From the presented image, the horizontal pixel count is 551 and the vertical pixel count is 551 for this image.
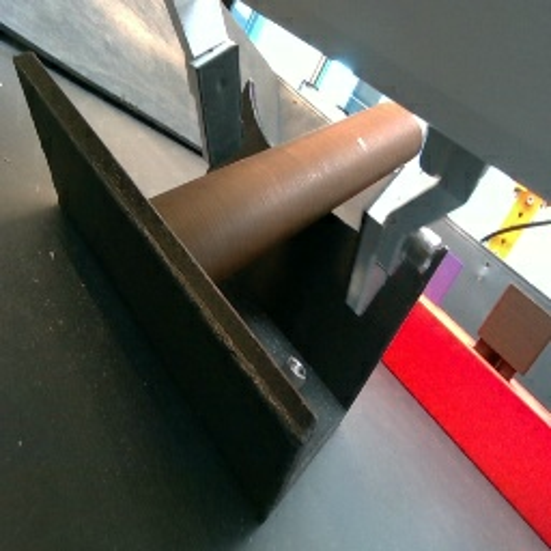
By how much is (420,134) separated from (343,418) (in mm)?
128

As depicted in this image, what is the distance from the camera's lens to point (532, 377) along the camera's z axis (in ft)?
1.52

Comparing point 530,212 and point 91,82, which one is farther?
point 530,212

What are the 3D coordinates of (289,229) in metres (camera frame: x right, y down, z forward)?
(0.008, -0.013, 0.126)

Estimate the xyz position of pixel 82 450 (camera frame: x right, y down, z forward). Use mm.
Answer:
(-40, 29, 72)

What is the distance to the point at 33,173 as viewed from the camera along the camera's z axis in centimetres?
13.9

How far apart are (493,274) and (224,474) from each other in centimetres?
54.3

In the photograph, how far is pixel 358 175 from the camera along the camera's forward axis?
0.15 m

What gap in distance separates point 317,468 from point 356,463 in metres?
0.03

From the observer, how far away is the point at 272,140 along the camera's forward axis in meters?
0.60

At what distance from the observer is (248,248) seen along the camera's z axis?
11.5 centimetres

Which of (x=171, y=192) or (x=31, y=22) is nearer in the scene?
(x=171, y=192)

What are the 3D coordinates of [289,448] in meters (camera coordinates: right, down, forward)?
(0.004, 0.025, 0.065)

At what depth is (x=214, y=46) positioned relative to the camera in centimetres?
12.7

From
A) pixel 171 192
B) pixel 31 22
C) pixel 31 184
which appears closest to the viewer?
pixel 171 192

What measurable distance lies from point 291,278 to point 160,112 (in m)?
0.26

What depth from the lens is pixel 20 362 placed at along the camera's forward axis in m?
0.08

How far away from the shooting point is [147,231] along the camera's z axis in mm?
79

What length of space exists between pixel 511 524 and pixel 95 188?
0.27 meters

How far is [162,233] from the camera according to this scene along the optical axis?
7.9 centimetres

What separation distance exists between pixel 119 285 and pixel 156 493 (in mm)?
55

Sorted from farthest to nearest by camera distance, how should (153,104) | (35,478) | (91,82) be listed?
(153,104) → (91,82) → (35,478)

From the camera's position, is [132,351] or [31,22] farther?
[31,22]
